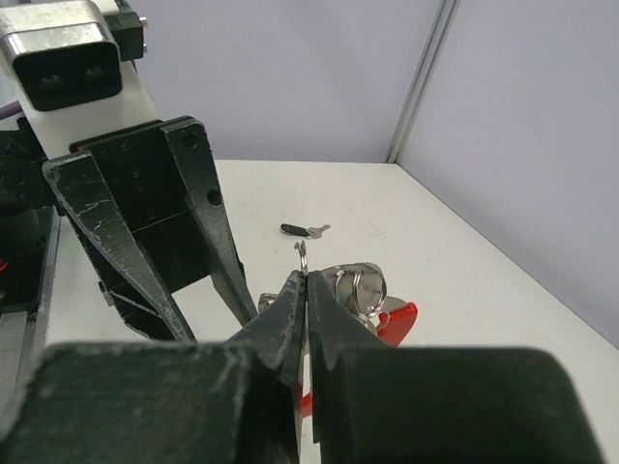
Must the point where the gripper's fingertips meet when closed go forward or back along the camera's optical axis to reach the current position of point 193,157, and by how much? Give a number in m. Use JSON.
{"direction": "forward", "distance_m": 0.049}

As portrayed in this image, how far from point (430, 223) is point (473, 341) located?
0.948 ft

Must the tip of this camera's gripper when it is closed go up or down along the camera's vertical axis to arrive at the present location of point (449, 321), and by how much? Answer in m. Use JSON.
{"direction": "down", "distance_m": 0.099}

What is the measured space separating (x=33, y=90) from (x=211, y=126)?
61.3cm

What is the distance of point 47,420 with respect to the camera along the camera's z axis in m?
0.030

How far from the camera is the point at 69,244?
46.5 centimetres

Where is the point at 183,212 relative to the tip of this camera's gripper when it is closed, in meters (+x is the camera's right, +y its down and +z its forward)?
(-0.073, -0.031, 0.071)

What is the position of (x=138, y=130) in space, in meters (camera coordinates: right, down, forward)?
(-0.088, -0.054, 0.192)

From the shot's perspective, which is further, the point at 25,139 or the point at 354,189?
the point at 354,189

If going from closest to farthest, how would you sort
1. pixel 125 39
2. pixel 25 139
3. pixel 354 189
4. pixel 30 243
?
pixel 125 39 < pixel 25 139 < pixel 30 243 < pixel 354 189

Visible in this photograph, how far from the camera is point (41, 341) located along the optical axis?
0.354 metres

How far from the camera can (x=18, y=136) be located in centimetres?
26.4

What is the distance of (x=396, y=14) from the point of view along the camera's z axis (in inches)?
30.27

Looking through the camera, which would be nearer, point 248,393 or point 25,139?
point 248,393

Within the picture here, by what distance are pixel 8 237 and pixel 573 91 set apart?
0.802 metres

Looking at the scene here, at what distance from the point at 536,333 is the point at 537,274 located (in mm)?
174

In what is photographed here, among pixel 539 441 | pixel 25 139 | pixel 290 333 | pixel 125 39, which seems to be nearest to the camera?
pixel 539 441

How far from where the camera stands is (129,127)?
197mm

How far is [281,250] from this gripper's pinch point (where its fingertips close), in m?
0.402

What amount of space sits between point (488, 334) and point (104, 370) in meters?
0.547

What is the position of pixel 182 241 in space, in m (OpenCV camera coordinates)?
(-0.077, 0.004, 0.226)

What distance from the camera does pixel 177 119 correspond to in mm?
201

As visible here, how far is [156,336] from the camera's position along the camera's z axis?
0.207 meters

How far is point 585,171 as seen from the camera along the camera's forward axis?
0.586 meters

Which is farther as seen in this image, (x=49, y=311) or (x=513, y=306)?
(x=513, y=306)

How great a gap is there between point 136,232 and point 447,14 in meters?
0.844

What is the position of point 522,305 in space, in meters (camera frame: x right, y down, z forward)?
(0.324, 0.109, 0.571)
